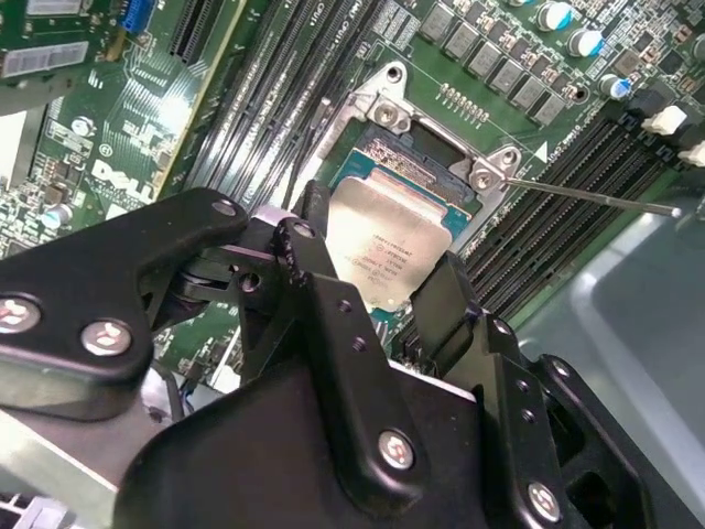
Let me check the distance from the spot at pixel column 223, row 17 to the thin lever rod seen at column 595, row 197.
Around 0.138 metres.
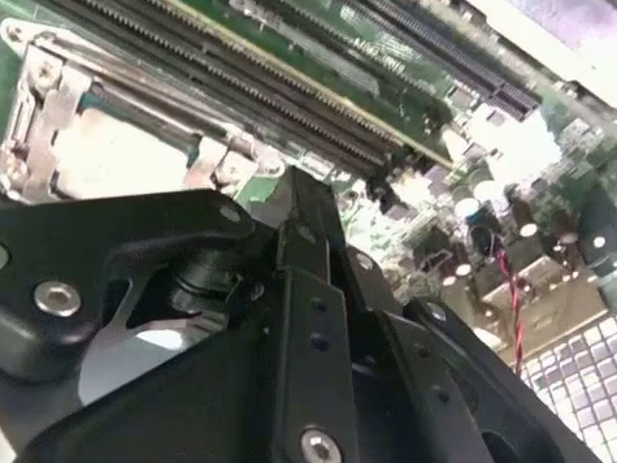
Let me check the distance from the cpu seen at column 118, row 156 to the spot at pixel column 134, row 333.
Around 0.098 metres.
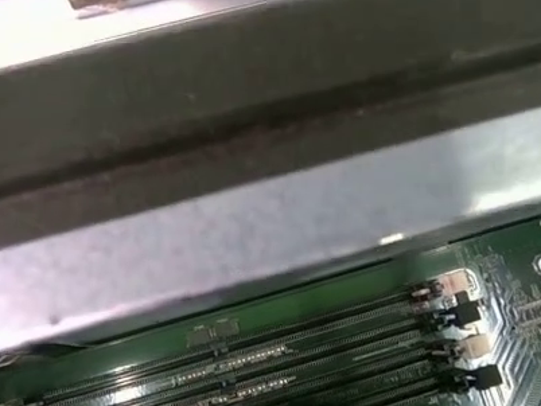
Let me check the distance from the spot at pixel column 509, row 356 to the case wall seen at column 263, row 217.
Around 0.175 metres.
